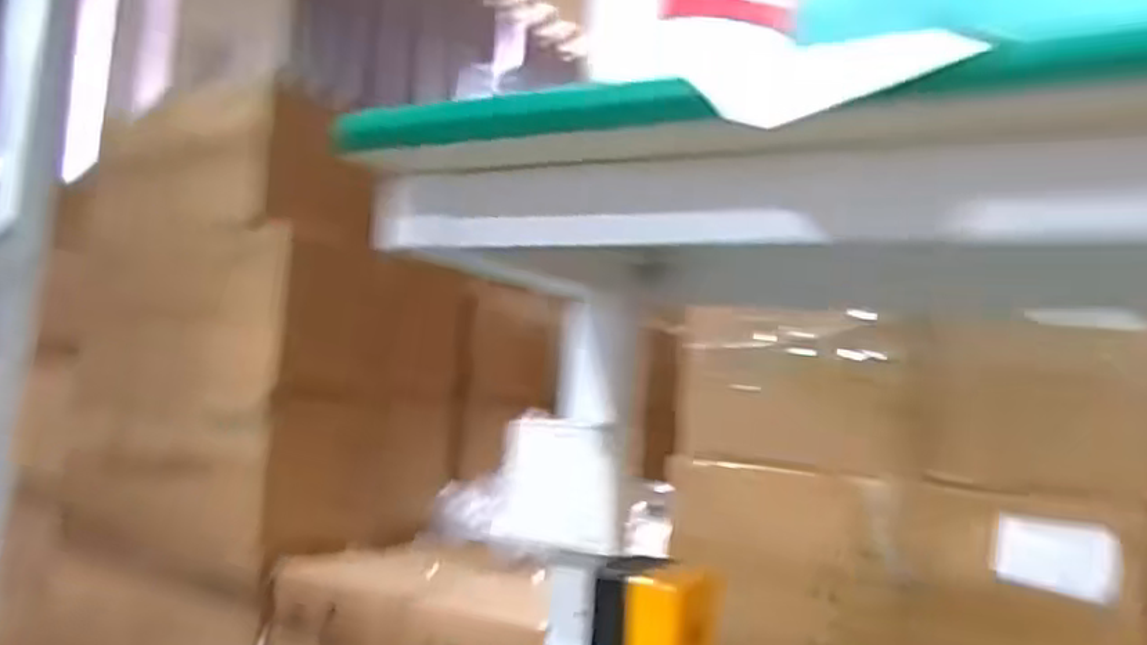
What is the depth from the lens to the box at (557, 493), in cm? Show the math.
Edge pixels: (559, 417), (559, 549)
Real size across the view ~ 9.1 cm
Apparent size = 549 - 417 = 132 px
Focal length ~ 910 px
Depth = focal length * real size / apparent size = 910 * 9.1 / 132 = 62.7 cm
